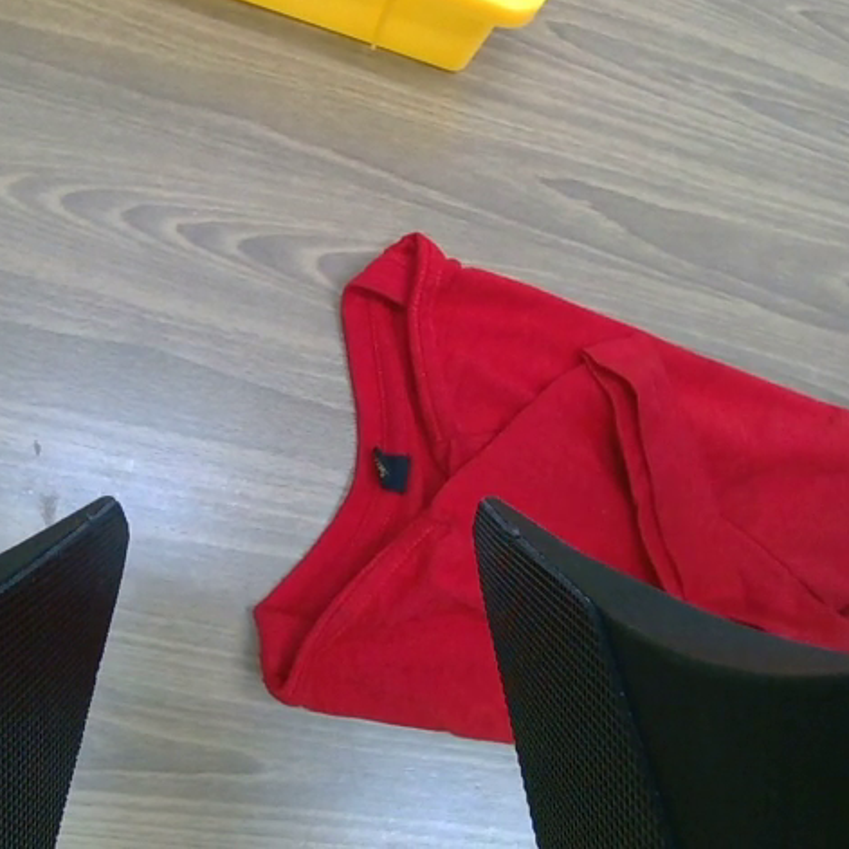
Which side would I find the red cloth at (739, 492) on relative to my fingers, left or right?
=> right
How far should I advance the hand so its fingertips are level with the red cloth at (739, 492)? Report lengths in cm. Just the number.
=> 10.9
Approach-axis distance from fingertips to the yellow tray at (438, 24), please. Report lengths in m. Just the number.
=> 0.264
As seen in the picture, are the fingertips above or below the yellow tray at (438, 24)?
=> Below.
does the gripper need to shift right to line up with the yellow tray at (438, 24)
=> Yes.
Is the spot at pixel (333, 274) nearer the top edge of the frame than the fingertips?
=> Yes.
